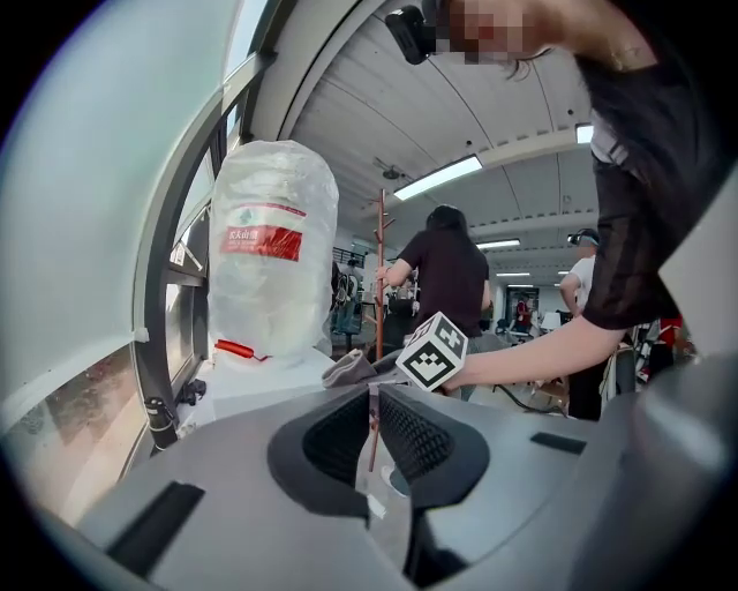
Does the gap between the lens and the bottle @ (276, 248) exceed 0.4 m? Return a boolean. false
